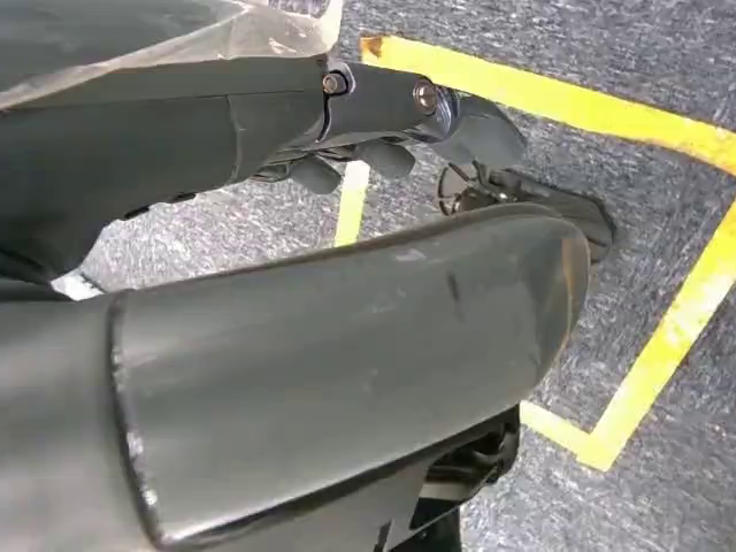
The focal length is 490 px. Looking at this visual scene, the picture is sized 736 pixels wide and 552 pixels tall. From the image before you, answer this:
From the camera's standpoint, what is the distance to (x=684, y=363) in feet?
1.874

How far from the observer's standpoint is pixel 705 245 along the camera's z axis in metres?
0.519

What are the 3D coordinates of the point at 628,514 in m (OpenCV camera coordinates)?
(0.374, 0.343, 0.679)

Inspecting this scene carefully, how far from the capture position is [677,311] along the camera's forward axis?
55.6cm

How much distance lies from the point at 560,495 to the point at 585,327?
289mm

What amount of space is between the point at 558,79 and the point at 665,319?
0.309 meters

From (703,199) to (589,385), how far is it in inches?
11.00

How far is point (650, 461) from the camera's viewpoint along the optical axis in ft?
2.088

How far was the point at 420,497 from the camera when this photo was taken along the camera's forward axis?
0.273 m

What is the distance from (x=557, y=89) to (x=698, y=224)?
21.7 centimetres

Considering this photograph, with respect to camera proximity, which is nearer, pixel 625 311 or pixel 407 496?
pixel 407 496

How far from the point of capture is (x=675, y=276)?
1.789 ft

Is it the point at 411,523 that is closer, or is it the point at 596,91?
the point at 411,523

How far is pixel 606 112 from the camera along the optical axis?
531 millimetres

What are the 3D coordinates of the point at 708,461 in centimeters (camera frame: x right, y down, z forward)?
(43.1, 23.5, 59.3)

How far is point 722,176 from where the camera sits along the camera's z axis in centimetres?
49.0

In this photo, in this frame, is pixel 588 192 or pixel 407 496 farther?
pixel 588 192

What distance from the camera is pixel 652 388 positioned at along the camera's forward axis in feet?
1.977

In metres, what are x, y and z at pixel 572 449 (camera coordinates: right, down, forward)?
(0.297, 0.252, 0.696)

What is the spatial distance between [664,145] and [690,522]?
502mm

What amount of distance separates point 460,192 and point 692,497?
1.664 ft
